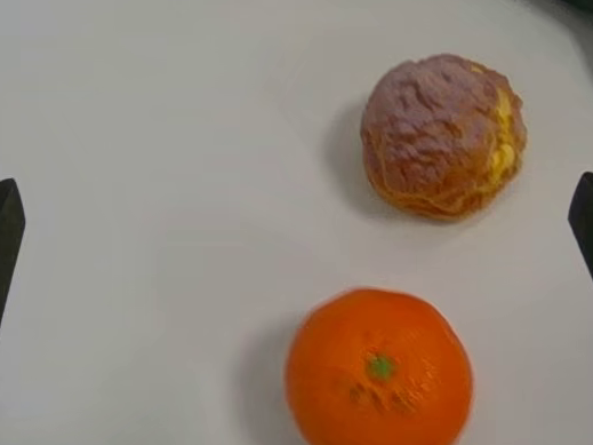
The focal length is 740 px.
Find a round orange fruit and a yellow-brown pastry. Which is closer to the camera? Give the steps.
Round orange fruit: pixel (379, 374), depth ≈ 26.3 cm
Yellow-brown pastry: pixel (446, 109), depth ≈ 31.4 cm
Comparison: 26.3 < 31.4
Closer to the camera: round orange fruit
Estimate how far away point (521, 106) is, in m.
0.342
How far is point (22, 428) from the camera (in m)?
0.354
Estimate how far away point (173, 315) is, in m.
0.363
